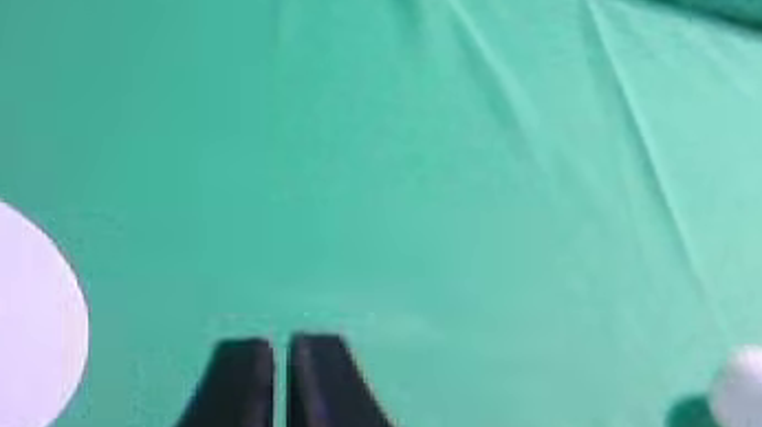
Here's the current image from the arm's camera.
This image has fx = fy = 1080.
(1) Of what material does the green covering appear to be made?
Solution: The green covering appears to be made of fabric.
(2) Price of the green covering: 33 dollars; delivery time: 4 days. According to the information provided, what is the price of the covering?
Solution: The price of the covering is 33 dollars.
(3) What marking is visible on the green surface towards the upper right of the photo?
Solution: Long creases or folds
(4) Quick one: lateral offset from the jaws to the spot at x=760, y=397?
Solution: 19.1 cm right
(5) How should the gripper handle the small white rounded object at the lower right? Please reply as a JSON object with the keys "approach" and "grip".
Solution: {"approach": "move slowly towards it from above", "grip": "close the jaws gently around its sides"}
